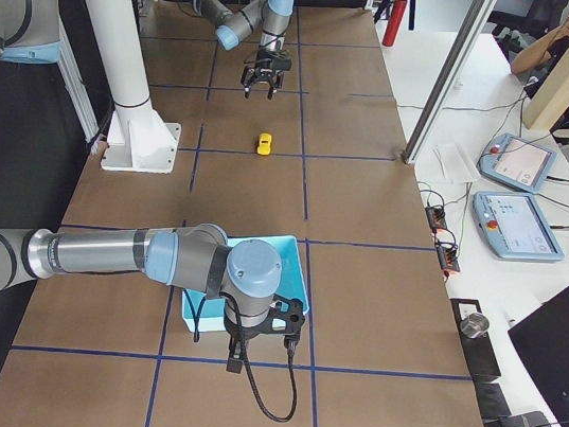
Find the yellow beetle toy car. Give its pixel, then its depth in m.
(265, 139), 1.464 m
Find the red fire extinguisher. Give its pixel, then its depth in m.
(395, 18), 2.011 m
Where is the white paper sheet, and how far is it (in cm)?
(456, 167), 156.3 cm
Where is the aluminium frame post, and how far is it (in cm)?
(477, 16), 101.6 cm
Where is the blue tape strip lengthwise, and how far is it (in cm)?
(301, 90), 170.8 cm
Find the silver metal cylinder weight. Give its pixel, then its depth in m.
(474, 325), 1.086 m
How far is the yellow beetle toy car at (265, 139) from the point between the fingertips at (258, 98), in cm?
14.9
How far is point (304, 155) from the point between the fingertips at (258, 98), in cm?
26.8
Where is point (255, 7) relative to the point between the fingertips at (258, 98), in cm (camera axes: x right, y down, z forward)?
-1.5, -23.6, -13.8
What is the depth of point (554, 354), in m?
0.870
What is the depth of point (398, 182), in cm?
138.8
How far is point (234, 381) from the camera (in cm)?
98.4
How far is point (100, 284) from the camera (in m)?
1.150
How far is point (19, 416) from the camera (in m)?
0.941
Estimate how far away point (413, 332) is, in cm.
106.4
